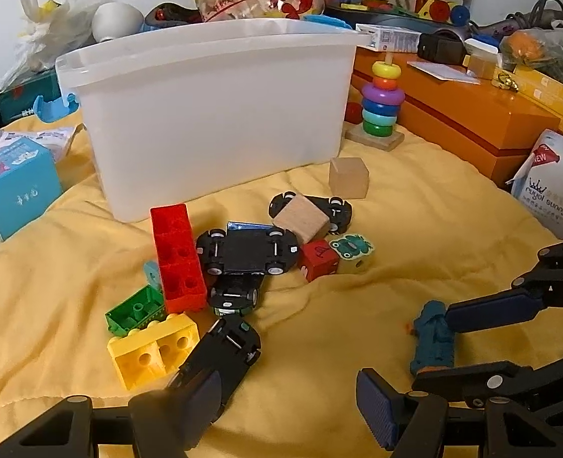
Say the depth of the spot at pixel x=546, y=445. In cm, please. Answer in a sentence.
The camera is separated from the spot at pixel x=546, y=445 by 5.7 centimeters.
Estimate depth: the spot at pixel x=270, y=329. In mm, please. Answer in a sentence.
The spot at pixel x=270, y=329 has a depth from the camera of 214 millimeters.
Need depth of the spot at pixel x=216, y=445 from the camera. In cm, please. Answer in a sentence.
From the viewpoint of this photo, the spot at pixel x=216, y=445 is 15.4 centimeters away.
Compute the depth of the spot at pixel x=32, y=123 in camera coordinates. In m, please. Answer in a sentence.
Along the camera's viewing axis, the spot at pixel x=32, y=123 is 0.425 meters out.
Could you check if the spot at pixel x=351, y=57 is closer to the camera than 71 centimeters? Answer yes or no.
yes
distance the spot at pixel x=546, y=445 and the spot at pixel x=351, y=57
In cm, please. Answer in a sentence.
The vector from the spot at pixel x=546, y=445 to the spot at pixel x=351, y=57 has a length of 33.5 centimeters.
